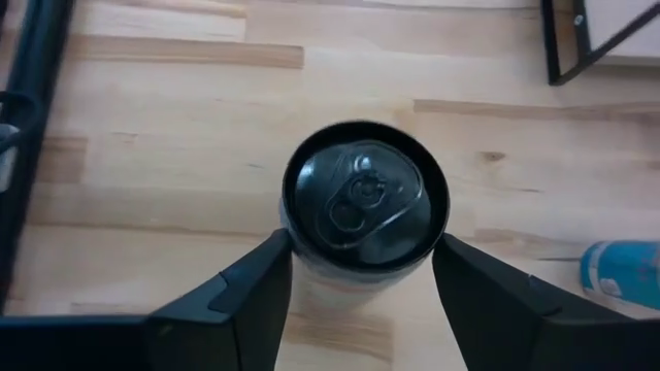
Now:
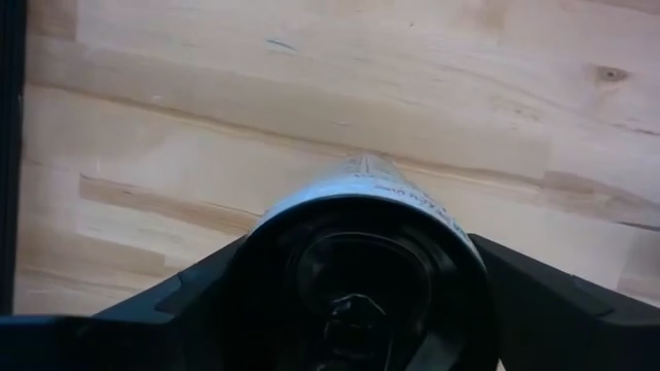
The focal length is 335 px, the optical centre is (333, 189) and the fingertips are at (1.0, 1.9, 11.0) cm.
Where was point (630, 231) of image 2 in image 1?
[550, 264]
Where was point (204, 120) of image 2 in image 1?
[197, 233]
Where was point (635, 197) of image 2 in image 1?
[541, 238]
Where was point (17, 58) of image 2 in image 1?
[23, 204]
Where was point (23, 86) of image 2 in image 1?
[24, 228]
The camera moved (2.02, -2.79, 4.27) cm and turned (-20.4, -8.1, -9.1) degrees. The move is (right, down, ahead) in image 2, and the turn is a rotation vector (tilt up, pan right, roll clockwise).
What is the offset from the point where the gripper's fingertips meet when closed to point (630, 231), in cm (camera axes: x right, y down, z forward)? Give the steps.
Same point in image 1: (550, 264)
Lens distortion: small
With the camera's turn undone = (550, 264) rotated by (20.4, 8.1, 9.1) degrees = (608, 185)
Parallax in y = 185 − 231 = -46 px
Pixels from centre = 185 − 189 = -4 px
Depth = (focal length × move down − pixels from centre × move ahead) ÷ parallax = (335 × (-2.79) − (-4) × 4.27) ÷ (-46) = (-934.65 − (-17.08)) ÷ (-46) = -917.57 ÷ (-46) = 19.9 cm
Right of the camera ≈ 17.9 cm
Down from the camera ≈ 2.6 cm
From the fingertips = (right, down, depth) − fingertips = (17.9, 2.6, 19.9) − (1.0, 1.9, 11.0) = (16.9, 0.7, 8.9) cm
Would closing now pinch that exact spot? no
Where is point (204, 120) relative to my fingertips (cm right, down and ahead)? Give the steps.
Same point in image 1: (197, 233)
Lens distortion: small
With the camera's turn undone = (197, 233) rotated by (20.4, 8.1, 9.1) degrees = (251, 95)
Parallax in x = 251 − 204 = 47 px
Pixels from centre = 251 − 333 = -82 px
Depth = (focal length × move right − pixels from centre × move ahead) ÷ parallax = (335 × 2.02 − (-82) × 4.27) ÷ 47 = (676.7 − (-350.14)) ÷ 47 = 1026.84 ÷ 47 = 21.8 cm
Right of the camera = (x − centre x) × depth ÷ focal length = (204 − 333) × 21.8 ÷ 335 = -8.4 cm
Down from the camera = (y − centre y) × depth ÷ focal length = (120 − 189) × 21.8 ÷ 335 = -4.5 cm
From the fingertips = (right, down, depth) − fingertips = (-8.4, -4.5, 21.8) − (1.0, 1.9, 11.0) = (-9.4, -6.4, 10.8) cm
Would closing now pinch that exact spot? no
